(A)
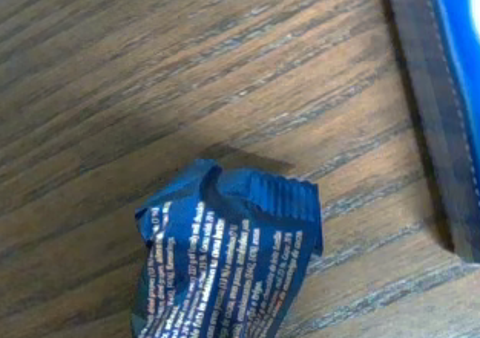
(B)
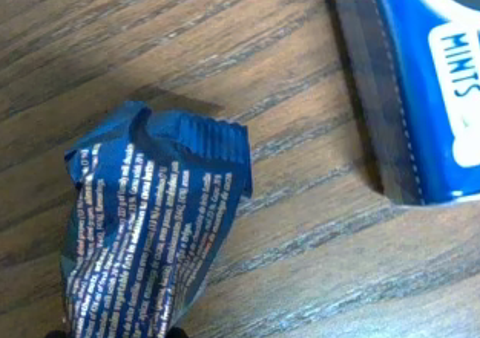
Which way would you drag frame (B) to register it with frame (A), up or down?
down
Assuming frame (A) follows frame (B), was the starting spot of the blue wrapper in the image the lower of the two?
no
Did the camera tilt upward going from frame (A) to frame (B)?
no
